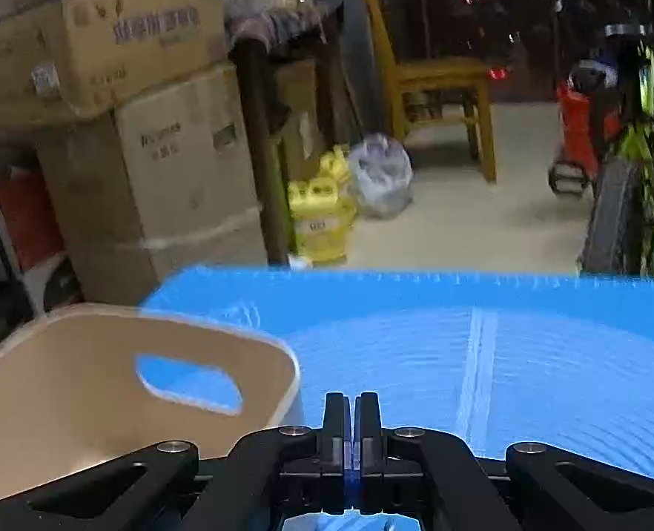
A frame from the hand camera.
Q1. Let me know the depth of the worktop at (541,354).
A1. 0.409 metres.

Q2. Identify whichever of pixel (162,249) and pixel (385,176) lies farther from the camera.
A2. Pixel (385,176).

Q3. Depth order question: does pixel (316,187) come after pixel (598,225) going away from the camera? Yes or no?
A3. Yes.

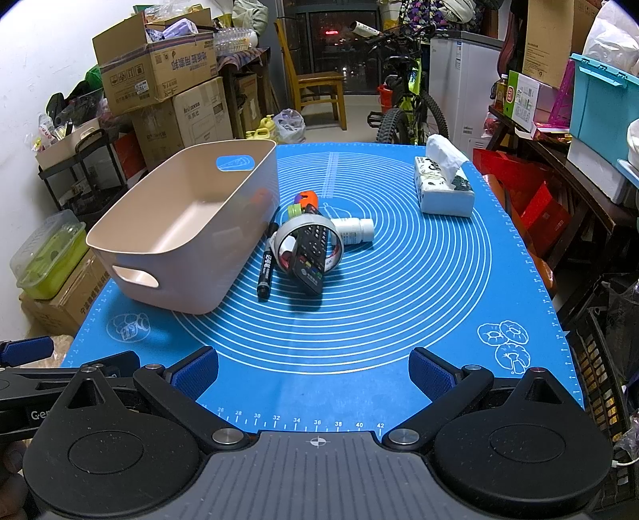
Q4. Let me know the depth of the empty beige bin at (188,224).
A4. 0.497 metres.

Q5. Identify whichever of the tissue pack at (443,184) and the blue mat at (419,280) lies farther from the camera.
A5. The tissue pack.

Q6. Depth order question: does the white bottle at (356,231) come after pixel (215,209) going away from the camera? Yes or no?
A6. No.

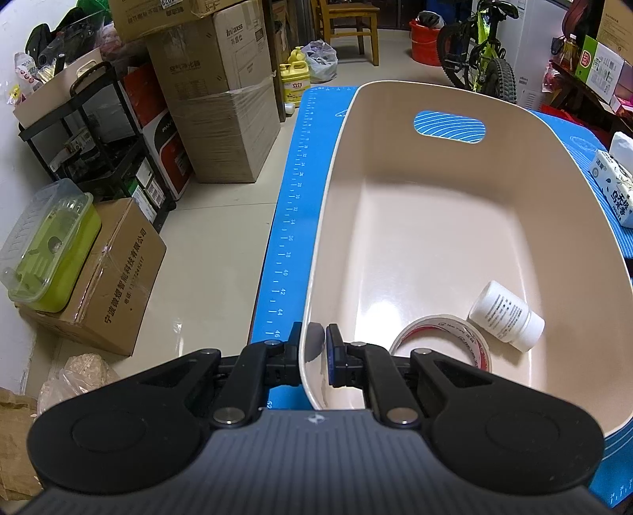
Q7. Let me know the depth of pixel (429,49).
A7. 1.560 metres.

Q8. Identify whichever of the bin at (455,222) and pixel (309,380) lies farther from the camera.
A8. The bin at (455,222).

Q9. Depth order question: does pixel (356,79) come after pixel (187,265) going away from the camera? Yes or no?
A9. Yes.

